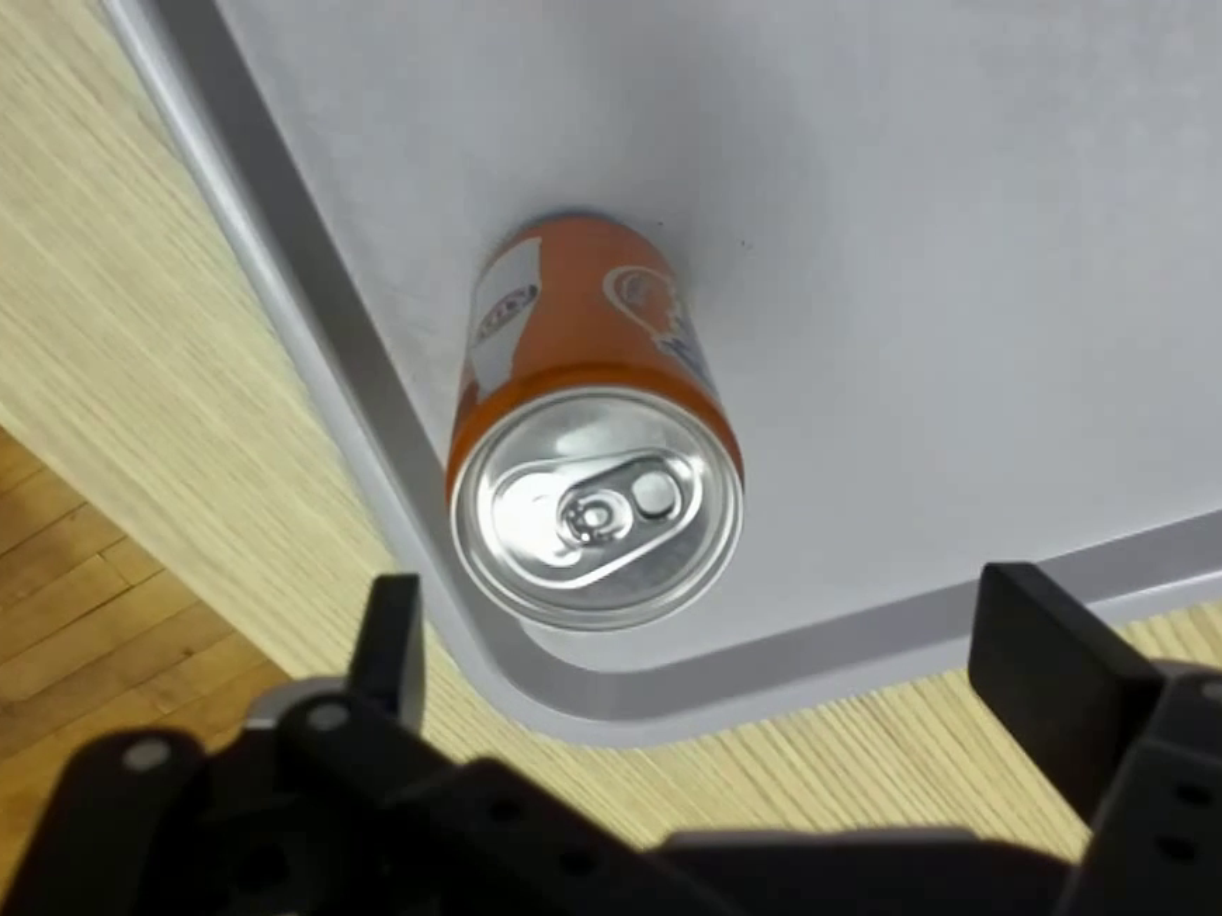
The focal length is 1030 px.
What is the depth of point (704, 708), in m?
0.331
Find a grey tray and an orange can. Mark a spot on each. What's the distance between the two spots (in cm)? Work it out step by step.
Grey tray: pixel (1003, 323), depth: about 27.7 cm
Orange can: pixel (594, 423), depth: about 18.1 cm
Gap in the image plane: about 12.3 cm
Depth gap = 27.7 - 18.1 = 9.6 cm
Total distance = sqrt(gap in the image plane^2 + depth gap^2) = sqrt(12.3^2 + 9.6^2) = 15.6 cm
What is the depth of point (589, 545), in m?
0.192
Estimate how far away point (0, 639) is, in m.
1.271
